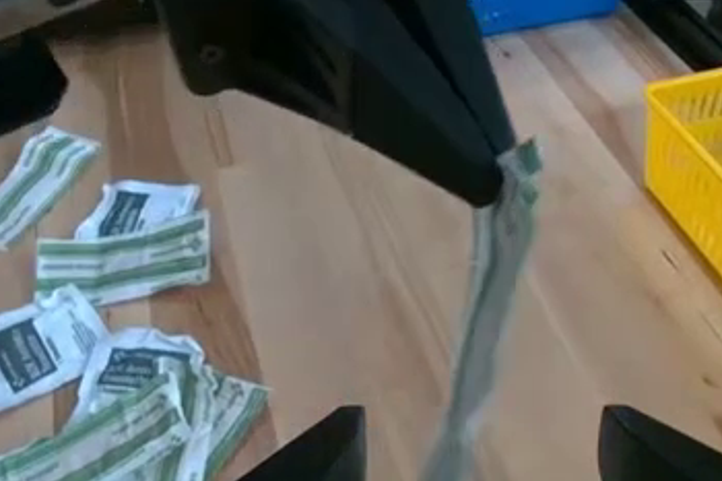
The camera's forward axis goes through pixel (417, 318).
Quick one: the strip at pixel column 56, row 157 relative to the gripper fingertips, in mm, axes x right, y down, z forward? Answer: [-224, -110, 270]
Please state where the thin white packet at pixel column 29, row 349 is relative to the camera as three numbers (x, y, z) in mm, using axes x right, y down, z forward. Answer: [-180, 14, 299]
